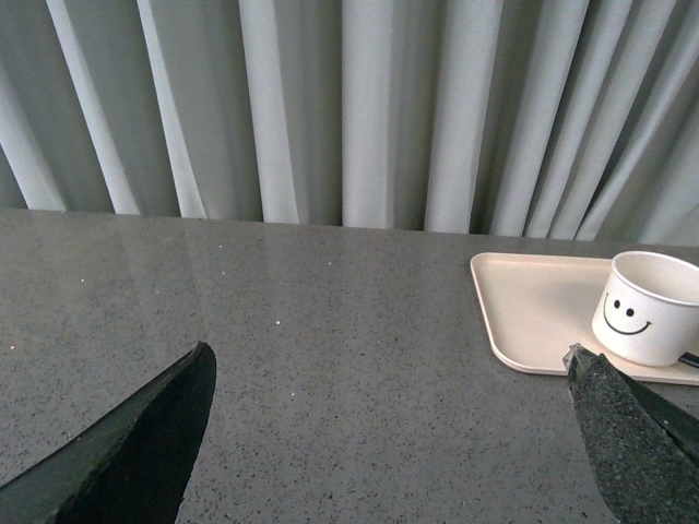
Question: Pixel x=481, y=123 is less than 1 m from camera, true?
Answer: Yep.

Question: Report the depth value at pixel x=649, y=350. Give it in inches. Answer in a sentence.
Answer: Pixel x=649, y=350 sits 16.5 in from the camera.

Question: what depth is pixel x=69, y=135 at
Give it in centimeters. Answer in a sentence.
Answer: Measured from the camera, pixel x=69, y=135 is 69.2 cm away.

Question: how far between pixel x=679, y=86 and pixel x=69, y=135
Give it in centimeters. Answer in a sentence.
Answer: As the crow flies, pixel x=679, y=86 to pixel x=69, y=135 is 87.4 cm.

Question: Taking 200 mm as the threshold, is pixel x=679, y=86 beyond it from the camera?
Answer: Yep.

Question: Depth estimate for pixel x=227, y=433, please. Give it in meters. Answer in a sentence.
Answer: The distance from the camera to pixel x=227, y=433 is 0.359 m.

